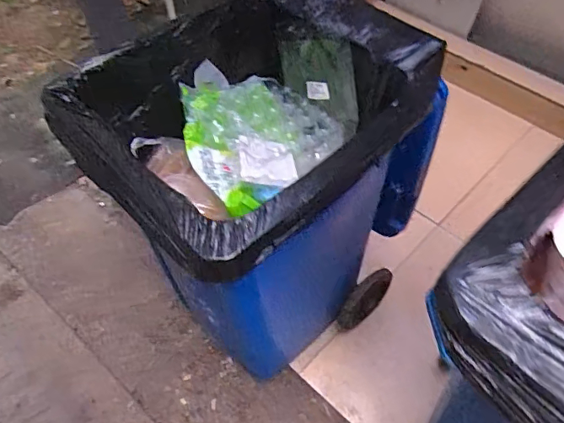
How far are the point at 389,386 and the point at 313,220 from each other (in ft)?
2.042

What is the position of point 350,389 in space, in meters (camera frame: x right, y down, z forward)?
(0.157, 0.408, 1.101)

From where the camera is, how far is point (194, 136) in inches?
31.42

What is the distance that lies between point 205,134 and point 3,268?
3.015ft

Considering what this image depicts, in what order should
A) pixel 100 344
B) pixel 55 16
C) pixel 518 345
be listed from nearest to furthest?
pixel 518 345 → pixel 100 344 → pixel 55 16

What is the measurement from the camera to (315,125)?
86.7 centimetres

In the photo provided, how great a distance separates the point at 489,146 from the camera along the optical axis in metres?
1.922

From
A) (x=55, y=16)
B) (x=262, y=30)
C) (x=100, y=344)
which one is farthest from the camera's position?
(x=55, y=16)

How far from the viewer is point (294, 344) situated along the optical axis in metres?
1.109

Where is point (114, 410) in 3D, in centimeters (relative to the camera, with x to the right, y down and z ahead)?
(-39.7, 47.3, 115.6)

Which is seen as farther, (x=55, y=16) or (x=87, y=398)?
(x=55, y=16)

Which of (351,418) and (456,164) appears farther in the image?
(456,164)

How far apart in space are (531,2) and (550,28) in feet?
0.521

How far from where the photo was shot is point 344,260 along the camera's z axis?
1.035 metres

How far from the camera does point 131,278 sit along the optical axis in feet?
4.216

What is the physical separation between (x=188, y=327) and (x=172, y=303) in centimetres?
8.1

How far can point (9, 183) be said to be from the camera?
4.898ft

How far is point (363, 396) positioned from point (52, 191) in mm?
1060

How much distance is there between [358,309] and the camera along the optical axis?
115.8cm

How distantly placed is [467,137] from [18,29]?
1.770 m

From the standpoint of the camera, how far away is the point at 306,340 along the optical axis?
1.128 meters

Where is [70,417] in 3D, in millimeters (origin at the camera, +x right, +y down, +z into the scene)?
(-500, 488, 1156)

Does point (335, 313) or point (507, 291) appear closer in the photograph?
point (507, 291)
